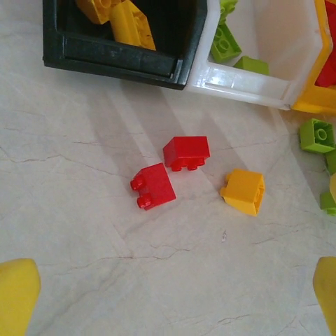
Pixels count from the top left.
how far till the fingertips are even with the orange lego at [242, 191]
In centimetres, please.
Roughly 14.9 centimeters

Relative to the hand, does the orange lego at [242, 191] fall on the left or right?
Right

